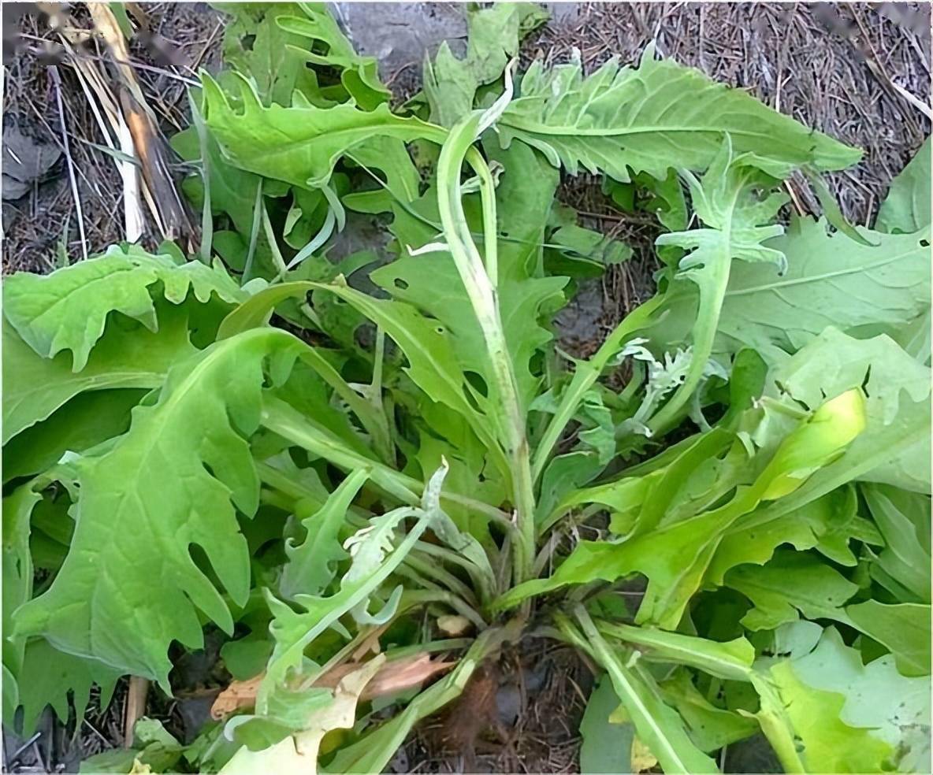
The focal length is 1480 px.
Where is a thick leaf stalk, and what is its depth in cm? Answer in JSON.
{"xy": [486, 319], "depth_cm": 73.3}
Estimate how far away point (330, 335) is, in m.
0.840
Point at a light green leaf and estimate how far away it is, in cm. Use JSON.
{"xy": [657, 121], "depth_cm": 81.8}
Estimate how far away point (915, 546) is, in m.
0.765
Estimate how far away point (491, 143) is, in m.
0.830
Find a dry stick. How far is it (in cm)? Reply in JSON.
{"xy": [67, 157], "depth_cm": 86.1}
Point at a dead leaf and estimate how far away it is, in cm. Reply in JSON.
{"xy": [334, 676], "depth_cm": 75.1}
